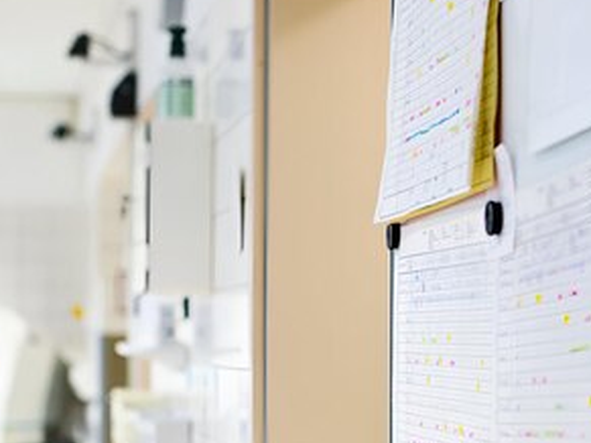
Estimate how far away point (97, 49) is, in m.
5.199
